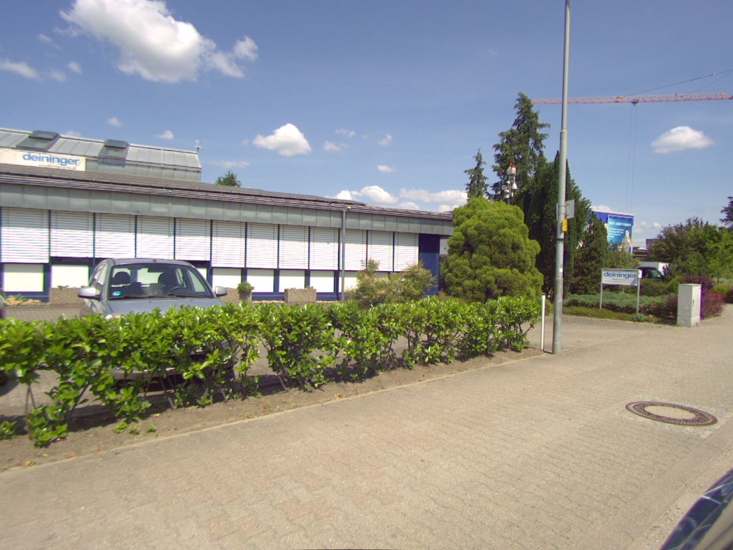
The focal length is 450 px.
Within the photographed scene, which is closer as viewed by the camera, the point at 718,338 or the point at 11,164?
the point at 718,338

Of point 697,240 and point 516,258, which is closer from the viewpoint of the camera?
point 516,258

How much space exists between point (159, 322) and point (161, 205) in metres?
10.7

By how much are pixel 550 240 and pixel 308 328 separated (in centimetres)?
1259

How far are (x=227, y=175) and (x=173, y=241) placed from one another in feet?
160

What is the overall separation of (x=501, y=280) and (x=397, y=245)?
4561mm

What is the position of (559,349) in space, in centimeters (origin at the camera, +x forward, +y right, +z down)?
(805, 334, 123)

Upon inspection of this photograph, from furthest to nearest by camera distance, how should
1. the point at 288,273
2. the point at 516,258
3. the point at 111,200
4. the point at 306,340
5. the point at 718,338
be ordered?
the point at 288,273
the point at 516,258
the point at 111,200
the point at 718,338
the point at 306,340

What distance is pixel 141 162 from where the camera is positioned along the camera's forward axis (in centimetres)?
2052

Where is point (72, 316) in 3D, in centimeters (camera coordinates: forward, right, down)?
(376, -249, 34)

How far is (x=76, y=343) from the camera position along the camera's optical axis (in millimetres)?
3683

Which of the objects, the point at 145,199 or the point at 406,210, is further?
the point at 406,210

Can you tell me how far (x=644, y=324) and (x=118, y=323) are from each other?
41.4 ft

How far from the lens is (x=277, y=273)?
15.7 metres

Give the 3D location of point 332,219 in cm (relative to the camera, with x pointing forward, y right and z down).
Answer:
(1598, -121, -189)

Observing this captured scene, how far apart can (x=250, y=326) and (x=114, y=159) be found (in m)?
19.2

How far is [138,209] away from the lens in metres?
13.3

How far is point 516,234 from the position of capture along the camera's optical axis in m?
14.4

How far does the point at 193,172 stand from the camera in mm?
21501

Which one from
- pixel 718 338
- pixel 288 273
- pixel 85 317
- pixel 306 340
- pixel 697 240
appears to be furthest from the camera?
pixel 697 240

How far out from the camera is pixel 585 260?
17.2m

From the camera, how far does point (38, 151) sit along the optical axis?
61.4 ft

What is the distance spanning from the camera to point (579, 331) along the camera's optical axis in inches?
425
